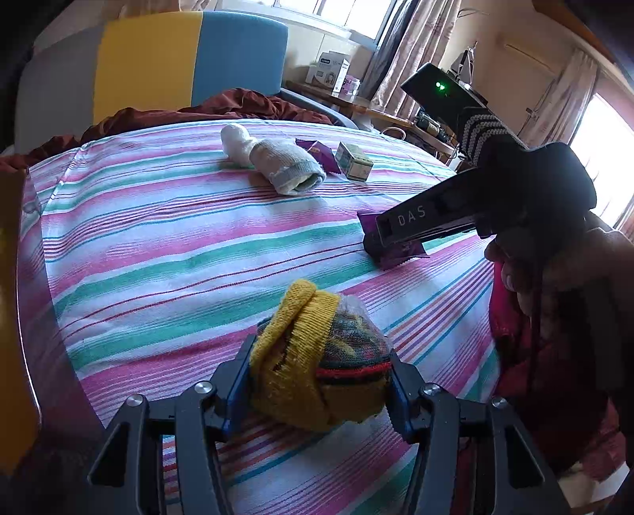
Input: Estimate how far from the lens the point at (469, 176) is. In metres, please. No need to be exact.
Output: Its depth is about 0.08 metres.
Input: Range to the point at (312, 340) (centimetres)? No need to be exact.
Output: Depth: 9 centimetres.
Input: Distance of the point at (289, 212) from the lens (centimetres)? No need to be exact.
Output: Depth: 22 centimetres.
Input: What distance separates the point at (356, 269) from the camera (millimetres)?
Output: Estimated at 189 millimetres.
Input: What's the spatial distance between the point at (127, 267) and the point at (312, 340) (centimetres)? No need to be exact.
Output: Somewhere around 13 centimetres.
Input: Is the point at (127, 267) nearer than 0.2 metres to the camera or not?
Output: Yes
